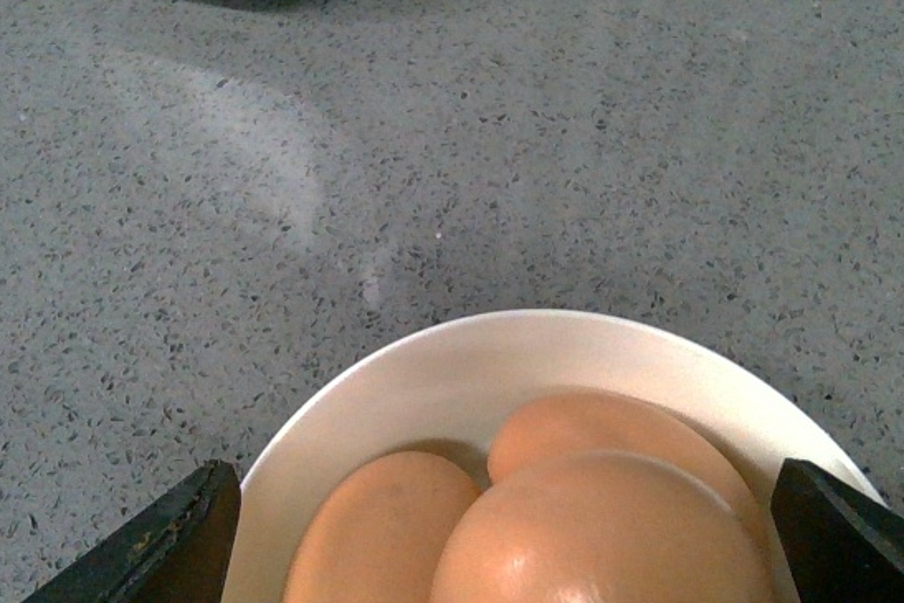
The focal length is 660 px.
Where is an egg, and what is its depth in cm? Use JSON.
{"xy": [600, 592], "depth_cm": 8.3}
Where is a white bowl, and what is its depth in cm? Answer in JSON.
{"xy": [438, 390], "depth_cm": 13.0}
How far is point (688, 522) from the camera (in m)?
0.092
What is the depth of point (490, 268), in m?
0.197
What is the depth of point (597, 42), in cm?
25.4
